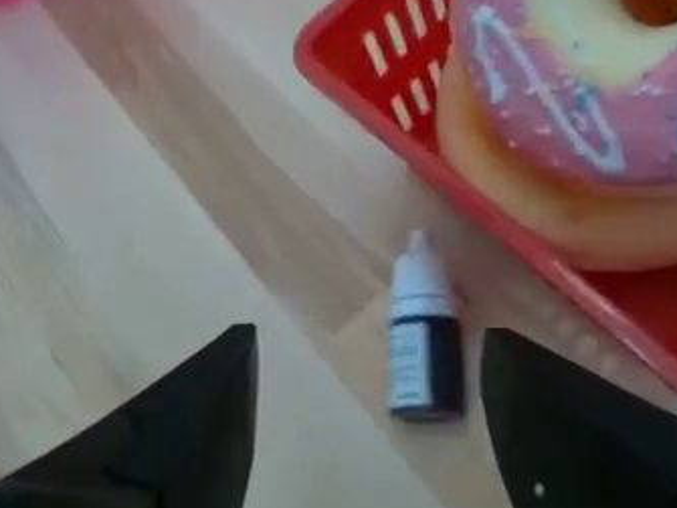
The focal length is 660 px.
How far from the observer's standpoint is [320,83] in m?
0.14

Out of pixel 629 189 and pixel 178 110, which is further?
pixel 178 110

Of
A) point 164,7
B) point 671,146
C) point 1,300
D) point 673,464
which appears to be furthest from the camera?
point 164,7

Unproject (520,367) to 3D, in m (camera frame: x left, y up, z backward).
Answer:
(-0.025, -0.015, -0.091)

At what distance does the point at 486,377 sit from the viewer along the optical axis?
10.5cm

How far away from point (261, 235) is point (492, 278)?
7.0 cm

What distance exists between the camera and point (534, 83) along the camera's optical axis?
0.415 ft

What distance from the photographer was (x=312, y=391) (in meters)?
0.18

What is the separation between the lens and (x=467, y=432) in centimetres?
16.8

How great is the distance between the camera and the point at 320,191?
20.3cm

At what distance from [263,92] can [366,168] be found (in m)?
0.05

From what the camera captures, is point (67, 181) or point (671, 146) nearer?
point (671, 146)

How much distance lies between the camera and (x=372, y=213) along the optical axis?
0.642 ft

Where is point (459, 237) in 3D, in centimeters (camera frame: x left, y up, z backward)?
(-3.4, 0.5, -18.6)

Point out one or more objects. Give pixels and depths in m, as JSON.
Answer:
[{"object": "small dark dropper bottle", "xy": [425, 355], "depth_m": 0.160}, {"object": "pink-iced donut", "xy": [665, 47], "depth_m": 0.114}]

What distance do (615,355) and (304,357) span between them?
8.1 cm

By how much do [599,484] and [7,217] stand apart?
222 millimetres

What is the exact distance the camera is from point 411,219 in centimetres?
19.2
